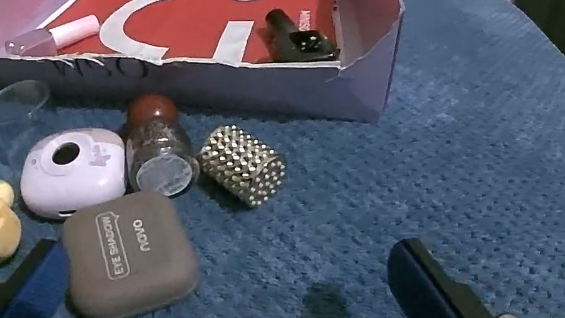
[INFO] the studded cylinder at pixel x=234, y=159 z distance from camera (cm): 15.8
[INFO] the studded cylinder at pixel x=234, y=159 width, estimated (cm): 2.4
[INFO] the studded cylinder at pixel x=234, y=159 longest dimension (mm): 37
